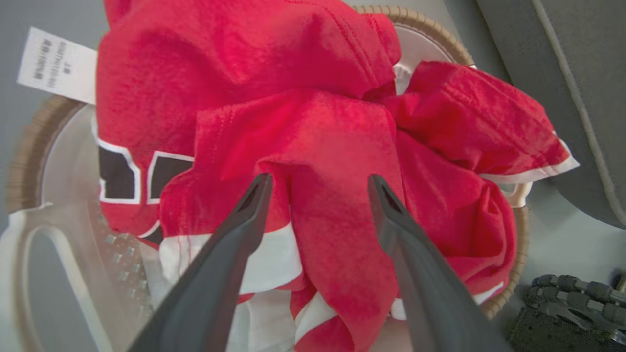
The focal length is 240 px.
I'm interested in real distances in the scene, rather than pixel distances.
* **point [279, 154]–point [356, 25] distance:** 9.2 centimetres
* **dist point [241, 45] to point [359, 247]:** 13.4 centimetres
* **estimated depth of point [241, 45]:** 12.6 centimetres
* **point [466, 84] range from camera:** 15.2 centimetres
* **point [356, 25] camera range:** 14.5 centimetres
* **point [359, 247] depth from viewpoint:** 14.9 centimetres
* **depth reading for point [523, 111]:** 14.4 centimetres
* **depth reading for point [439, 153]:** 18.4 centimetres
